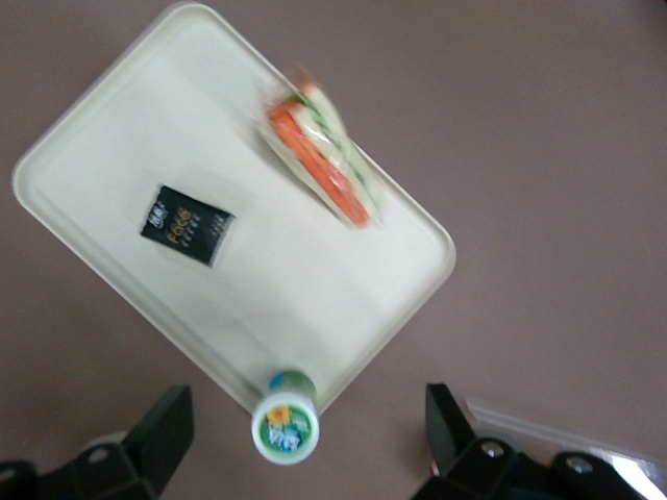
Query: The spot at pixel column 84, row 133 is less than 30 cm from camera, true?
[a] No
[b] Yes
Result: a
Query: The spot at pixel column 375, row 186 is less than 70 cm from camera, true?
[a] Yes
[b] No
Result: a
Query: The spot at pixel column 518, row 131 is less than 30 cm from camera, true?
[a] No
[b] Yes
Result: a
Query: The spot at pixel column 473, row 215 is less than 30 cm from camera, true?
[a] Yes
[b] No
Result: b
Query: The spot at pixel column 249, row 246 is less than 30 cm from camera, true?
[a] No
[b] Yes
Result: a
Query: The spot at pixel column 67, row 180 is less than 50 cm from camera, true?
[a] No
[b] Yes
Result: b
